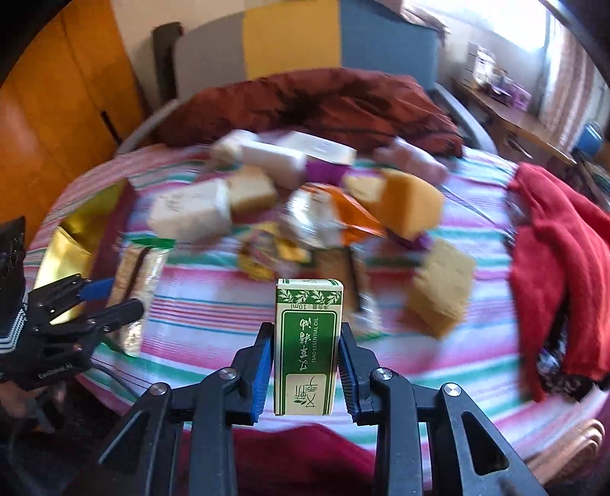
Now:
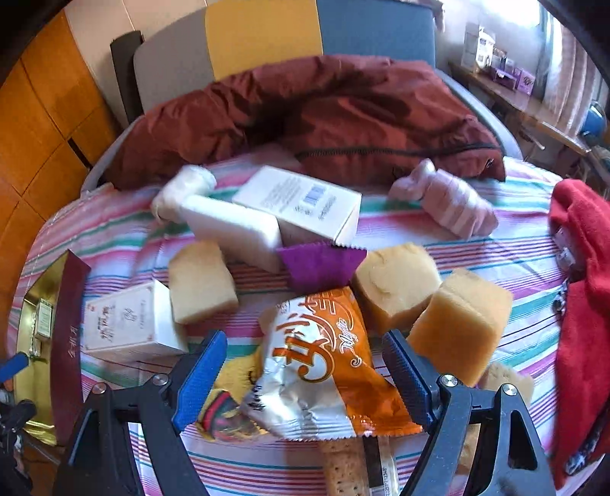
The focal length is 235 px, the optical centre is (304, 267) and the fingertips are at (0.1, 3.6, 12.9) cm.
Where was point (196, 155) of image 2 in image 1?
[242, 125]
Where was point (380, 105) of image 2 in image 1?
[371, 103]
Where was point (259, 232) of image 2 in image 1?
[292, 158]
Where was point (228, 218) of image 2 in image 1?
[273, 151]
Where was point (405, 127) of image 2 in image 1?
[388, 118]
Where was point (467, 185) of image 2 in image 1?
[428, 154]
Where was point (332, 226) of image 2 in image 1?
[336, 158]
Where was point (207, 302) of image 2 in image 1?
[255, 193]
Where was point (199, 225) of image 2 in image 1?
[251, 157]
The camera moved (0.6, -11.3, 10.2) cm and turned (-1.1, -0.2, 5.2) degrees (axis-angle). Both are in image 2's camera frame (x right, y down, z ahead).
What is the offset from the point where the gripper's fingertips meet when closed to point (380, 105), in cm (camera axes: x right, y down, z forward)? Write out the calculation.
In image 1: (371, 103)
Lens distortion: too large to triangulate
Depth: about 20.6 cm
Right of the camera: about 8.5 cm
Down from the camera: about -18.0 cm
From the fingertips = (right, down, depth) - fingertips = (8.5, -18.0, 20.6) - (0.1, 3.6, 12.9) = (8.4, -21.6, 7.7) cm
Would closing now pinch that exact spot? no
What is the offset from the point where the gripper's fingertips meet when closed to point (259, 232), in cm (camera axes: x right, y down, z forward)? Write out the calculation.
In image 1: (292, 158)
Lens distortion: too large to triangulate
Depth: about 16.2 cm
Right of the camera = (x - centre x) * depth / focal length = (259 - 304) * 16.2 / 235 = -3.1 cm
Down from the camera = (y - centre y) * depth / focal length = (232 - 267) * 16.2 / 235 = -2.4 cm
From the fingertips = (right, down, depth) - fingertips = (-3.1, -2.4, 16.2) - (0.1, 3.6, 12.9) = (-3.2, -6.0, 3.3) cm
Would closing now pinch that exact spot? no
